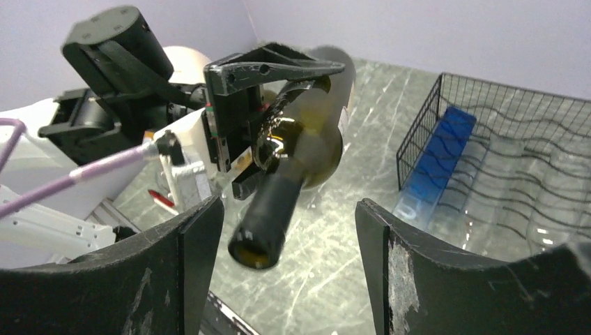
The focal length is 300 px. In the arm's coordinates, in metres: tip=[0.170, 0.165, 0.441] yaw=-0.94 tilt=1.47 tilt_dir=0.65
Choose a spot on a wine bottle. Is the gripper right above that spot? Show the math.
Wine bottle: pixel (298, 144)
Going straight down, the gripper lands at: (367, 321)
Error right in the picture: about -0.005 m
Error up in the picture: about 0.062 m
Picture right, in the arm's axes = (cos(yaw), sin(yaw)) = (cos(-0.94), sin(-0.94)) = (0.590, -0.808)
Picture up, in the arm's axes = (-sin(yaw), cos(yaw)) = (0.808, 0.590)
Move = error right * picture right + error up * picture up = -0.005 * (0.590, -0.808) + 0.062 * (0.808, 0.590) = (0.047, 0.041) m
New position = tip + move = (0.170, 0.165) + (0.047, 0.041) = (0.217, 0.206) m
Length of the move = sqrt(0.047^2 + 0.041^2) = 0.062 m
Lined up (within 0.02 m)? 0.062 >= 0.02, so no
